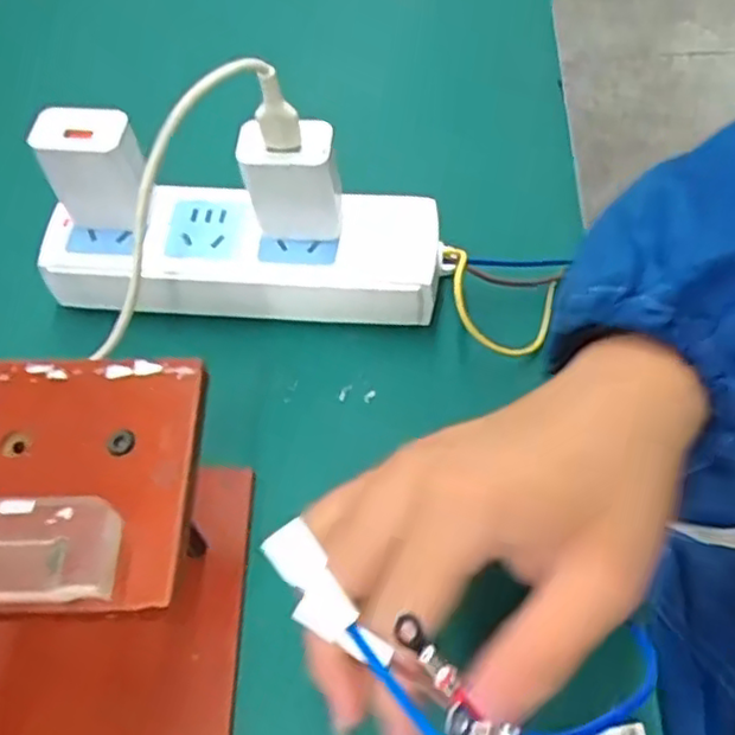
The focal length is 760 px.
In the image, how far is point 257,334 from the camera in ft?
1.110

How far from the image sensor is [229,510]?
0.967 feet

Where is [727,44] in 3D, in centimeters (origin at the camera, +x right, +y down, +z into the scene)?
(71.0, -63.7, 150.6)

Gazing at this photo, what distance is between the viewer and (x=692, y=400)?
244 millimetres

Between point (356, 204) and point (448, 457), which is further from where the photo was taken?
point (356, 204)

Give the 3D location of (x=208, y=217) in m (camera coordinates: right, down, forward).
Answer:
(-0.070, -0.066, 0.336)

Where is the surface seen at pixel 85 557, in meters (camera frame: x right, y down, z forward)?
(-0.065, 0.044, 0.177)

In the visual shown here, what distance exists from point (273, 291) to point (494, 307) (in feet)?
0.330

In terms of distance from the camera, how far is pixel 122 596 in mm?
187

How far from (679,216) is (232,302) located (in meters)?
0.182

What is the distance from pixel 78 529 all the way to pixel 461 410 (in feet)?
0.590

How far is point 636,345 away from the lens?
259 mm

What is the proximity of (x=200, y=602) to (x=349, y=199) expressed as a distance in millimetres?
178

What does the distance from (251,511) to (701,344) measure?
0.568 feet

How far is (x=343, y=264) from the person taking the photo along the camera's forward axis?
1.050 feet

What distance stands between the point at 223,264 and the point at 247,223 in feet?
0.080

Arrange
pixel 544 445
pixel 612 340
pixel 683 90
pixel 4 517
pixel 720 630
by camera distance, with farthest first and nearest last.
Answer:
pixel 683 90 → pixel 720 630 → pixel 612 340 → pixel 544 445 → pixel 4 517

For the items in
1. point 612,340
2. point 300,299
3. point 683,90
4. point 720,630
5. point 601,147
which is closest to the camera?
point 612,340

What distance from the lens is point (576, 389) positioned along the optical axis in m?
0.250

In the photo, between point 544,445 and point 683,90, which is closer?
point 544,445

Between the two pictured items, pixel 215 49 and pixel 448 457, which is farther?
pixel 215 49

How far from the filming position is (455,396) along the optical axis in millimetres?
324

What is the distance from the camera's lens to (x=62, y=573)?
17.2 centimetres
